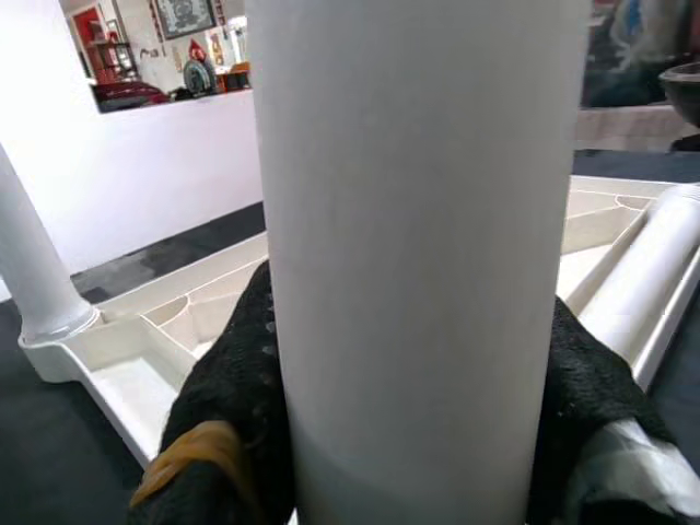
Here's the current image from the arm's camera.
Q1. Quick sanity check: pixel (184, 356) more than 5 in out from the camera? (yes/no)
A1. yes

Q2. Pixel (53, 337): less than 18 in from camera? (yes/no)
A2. yes

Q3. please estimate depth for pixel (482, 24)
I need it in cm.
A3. 4.4 cm

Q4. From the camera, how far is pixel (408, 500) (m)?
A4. 0.054 m

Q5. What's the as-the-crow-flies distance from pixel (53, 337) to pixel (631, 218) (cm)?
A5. 46.1 cm

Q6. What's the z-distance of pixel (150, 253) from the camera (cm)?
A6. 55.4 cm

